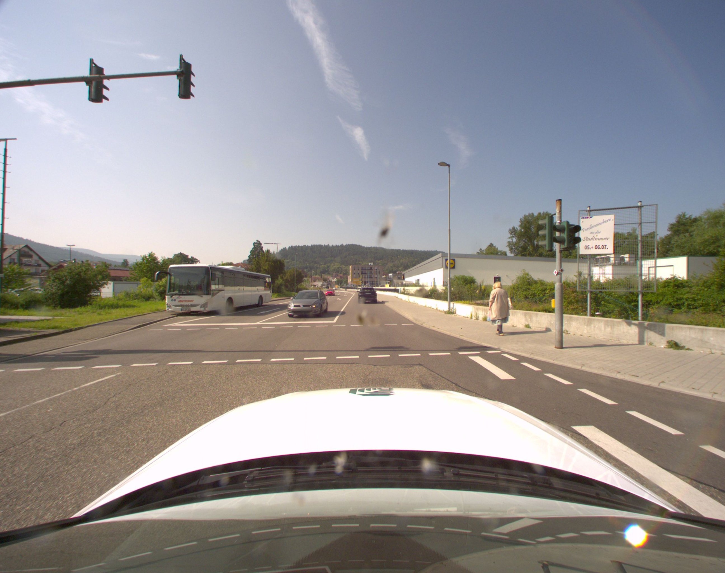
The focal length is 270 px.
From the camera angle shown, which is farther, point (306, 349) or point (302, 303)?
point (302, 303)

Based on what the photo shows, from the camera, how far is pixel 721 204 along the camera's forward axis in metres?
42.5

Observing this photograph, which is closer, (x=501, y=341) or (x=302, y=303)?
(x=501, y=341)

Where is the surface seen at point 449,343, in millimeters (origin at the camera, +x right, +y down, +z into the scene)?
(2162, 1539, 7189)

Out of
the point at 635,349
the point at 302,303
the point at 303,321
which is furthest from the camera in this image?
the point at 302,303

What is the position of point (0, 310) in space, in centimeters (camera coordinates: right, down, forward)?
(-1232, 83, 910)

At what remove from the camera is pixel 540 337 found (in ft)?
24.8

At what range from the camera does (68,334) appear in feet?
30.1

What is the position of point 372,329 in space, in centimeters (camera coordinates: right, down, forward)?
(18, 160, 984)

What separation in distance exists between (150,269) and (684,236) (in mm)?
89411

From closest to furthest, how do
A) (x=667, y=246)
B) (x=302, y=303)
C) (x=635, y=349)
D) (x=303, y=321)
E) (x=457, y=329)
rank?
(x=635, y=349) < (x=457, y=329) < (x=303, y=321) < (x=302, y=303) < (x=667, y=246)

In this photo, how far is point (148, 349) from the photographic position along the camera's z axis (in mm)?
7202

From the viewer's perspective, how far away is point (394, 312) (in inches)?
638

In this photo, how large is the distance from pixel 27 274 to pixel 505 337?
110ft

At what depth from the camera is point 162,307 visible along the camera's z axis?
61.7 feet

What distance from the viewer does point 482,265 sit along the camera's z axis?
2175 inches

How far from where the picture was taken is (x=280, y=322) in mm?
12210

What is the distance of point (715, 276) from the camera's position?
16.8 m

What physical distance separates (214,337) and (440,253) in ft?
170

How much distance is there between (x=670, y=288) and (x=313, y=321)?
78.0 ft

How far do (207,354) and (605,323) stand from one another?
400 inches

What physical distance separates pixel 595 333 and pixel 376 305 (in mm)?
17090

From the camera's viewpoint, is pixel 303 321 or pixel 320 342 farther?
pixel 303 321
